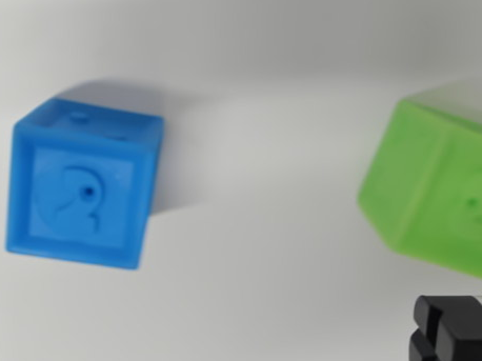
Operator: Would a robot that believes the green cube near (x=450, y=195) is further right than the blue cube near (x=83, y=169) in this view be mistaken?
a. yes b. no
Robot: b.
Operator: Would pushing the blue cube near (x=83, y=169) away from the green cube near (x=450, y=195) send it rightward in this image?
a. no b. yes
Robot: a.
